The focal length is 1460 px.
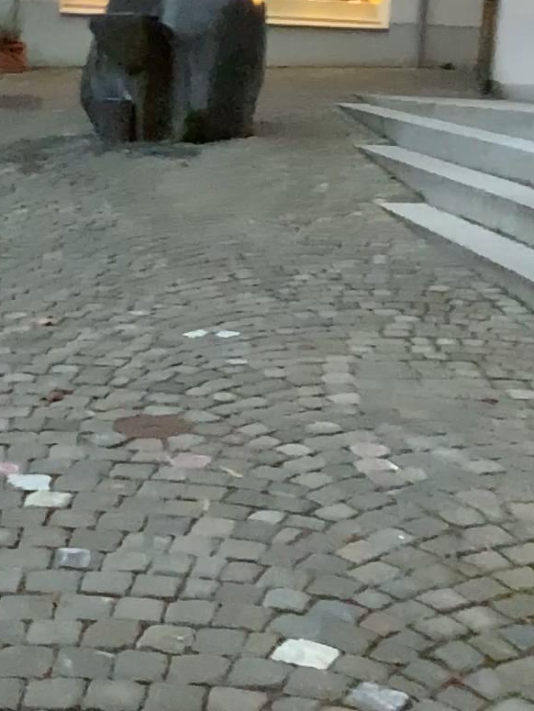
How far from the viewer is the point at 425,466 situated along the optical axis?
3662 millimetres

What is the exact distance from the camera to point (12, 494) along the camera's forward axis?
3.39 m

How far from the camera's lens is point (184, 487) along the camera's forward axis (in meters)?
3.48

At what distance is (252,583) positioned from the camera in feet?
9.78

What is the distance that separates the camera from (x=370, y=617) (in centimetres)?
284

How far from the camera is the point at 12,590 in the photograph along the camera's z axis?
9.54ft

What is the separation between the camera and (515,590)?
2.98 meters
